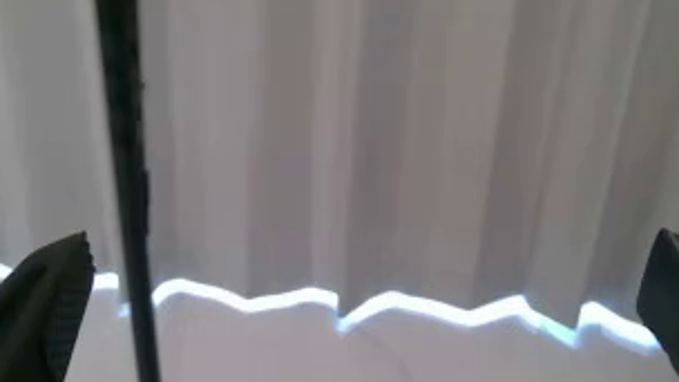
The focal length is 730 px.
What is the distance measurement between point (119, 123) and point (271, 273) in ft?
2.688

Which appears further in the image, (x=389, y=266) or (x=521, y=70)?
(x=389, y=266)

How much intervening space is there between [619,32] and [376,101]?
395 mm

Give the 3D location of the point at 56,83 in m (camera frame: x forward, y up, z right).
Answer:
(1.231, 0.180, -0.478)

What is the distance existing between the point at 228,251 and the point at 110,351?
0.934 ft

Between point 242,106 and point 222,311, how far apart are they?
384 millimetres

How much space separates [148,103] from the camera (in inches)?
48.77

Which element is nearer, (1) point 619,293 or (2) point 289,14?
(2) point 289,14

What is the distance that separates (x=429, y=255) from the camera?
4.451 ft

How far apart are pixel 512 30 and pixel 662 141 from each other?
33.2cm

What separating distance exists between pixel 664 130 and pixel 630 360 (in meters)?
0.407

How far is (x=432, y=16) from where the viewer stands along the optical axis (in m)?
1.189

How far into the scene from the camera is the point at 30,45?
47.52 inches

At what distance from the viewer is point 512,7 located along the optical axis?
3.845 feet

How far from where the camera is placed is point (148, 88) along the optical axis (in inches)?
48.68

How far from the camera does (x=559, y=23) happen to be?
1194 millimetres

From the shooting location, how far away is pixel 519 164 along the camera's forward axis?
4.211 feet

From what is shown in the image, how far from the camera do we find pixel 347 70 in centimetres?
121.1

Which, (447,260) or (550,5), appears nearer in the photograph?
(550,5)

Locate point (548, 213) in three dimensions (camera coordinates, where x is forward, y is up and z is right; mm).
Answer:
(1317, -44, 375)

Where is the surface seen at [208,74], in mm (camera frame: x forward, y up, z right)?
(1227, 190, -218)
